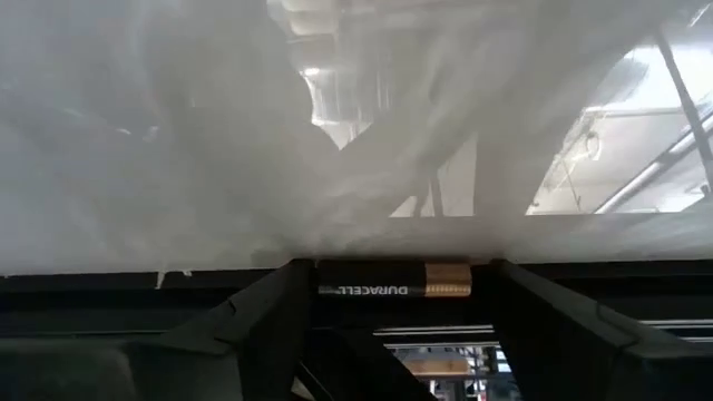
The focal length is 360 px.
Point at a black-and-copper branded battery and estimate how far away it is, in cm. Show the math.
Position in the image: (348, 277)
Endpoints: (317, 277), (470, 279)
Size in pixels = sqrt((470 - 317)^2 + (279 - 277)^2) = 153 px
Actual size: about 4.3 cm
Depth = focal length * actual size / size in pixels = 360 * 4.3 / 153 = 10.1 cm
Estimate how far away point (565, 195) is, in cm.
8.4
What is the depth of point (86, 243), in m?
0.099
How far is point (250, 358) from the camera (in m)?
0.061
